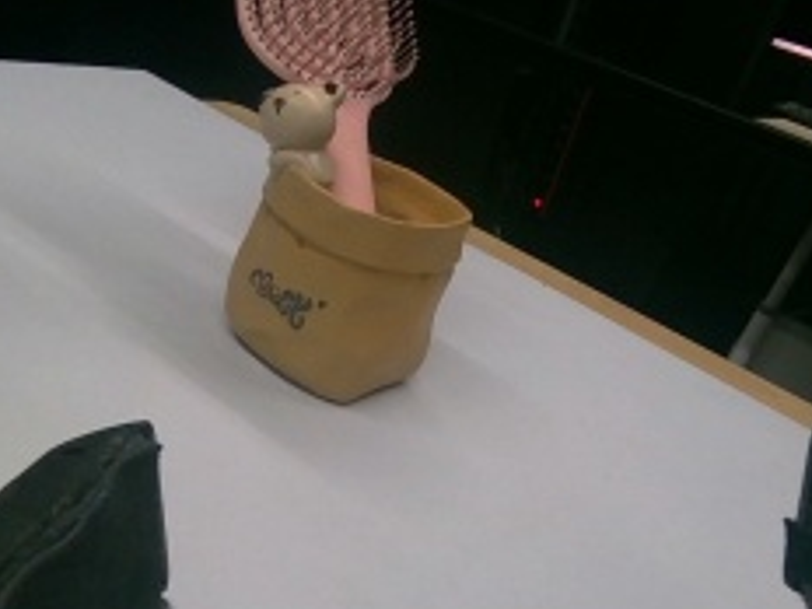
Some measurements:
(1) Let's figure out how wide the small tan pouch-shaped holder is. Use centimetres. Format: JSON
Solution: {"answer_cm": 7.7}
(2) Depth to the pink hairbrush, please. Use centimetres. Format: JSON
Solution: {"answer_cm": 30.2}
